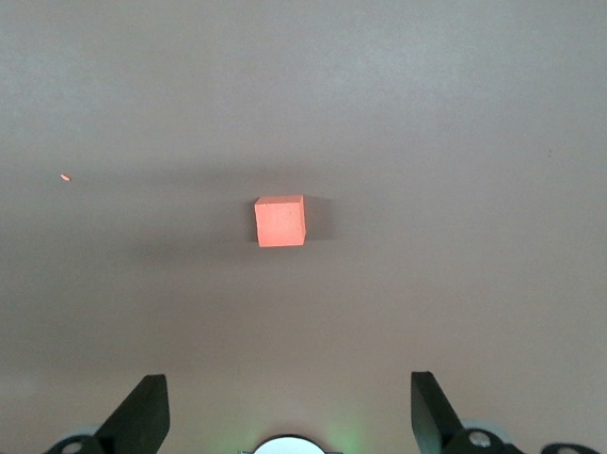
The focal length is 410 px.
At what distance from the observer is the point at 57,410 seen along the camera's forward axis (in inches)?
29.13

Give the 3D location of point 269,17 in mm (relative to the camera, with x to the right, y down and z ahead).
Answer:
(-44, -274, 539)

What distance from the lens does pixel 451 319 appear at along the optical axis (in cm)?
64.4

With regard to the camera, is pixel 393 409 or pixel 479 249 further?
pixel 393 409

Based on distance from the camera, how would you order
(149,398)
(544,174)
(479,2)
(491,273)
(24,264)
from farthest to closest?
(24,264) → (491,273) → (544,174) → (479,2) → (149,398)

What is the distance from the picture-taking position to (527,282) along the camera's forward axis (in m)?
0.62

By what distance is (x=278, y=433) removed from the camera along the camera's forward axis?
0.73 metres

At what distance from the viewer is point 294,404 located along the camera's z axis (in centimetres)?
70.6

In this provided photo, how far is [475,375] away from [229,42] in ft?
2.08

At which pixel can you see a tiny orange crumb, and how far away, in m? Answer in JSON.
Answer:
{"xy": [66, 177], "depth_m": 0.619}

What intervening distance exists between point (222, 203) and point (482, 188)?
1.243 feet

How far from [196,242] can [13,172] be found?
28.8 centimetres

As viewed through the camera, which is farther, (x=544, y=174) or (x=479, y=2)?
(x=544, y=174)

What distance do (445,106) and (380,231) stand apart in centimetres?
19.8

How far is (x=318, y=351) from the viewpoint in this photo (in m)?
0.67

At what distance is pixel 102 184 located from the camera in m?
0.62

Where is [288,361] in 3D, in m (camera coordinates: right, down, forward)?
(-0.024, 0.224, 0.683)

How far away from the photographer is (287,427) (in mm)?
721

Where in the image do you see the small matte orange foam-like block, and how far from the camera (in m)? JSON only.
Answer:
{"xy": [281, 220], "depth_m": 0.554}
